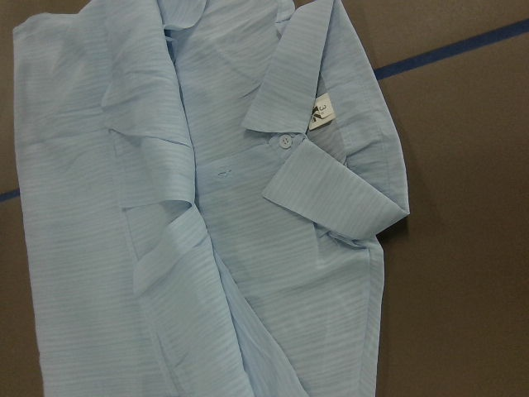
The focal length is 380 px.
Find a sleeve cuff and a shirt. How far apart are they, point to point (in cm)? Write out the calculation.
Sleeve cuff: at (311, 185), depth ≈ 32.3 cm
Shirt: at (204, 251), depth ≈ 35.4 cm
Offset in the image plane ≈ 11.3 cm
Depth offset = 35.4 - 32.3 = 3.1 cm
Straight-line distance = √(offset in the image plane² + depth offset²) = √(11.3² + 3.1²) = 11.7 cm
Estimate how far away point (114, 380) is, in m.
0.378
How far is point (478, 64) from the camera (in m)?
0.290
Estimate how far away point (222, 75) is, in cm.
37.2
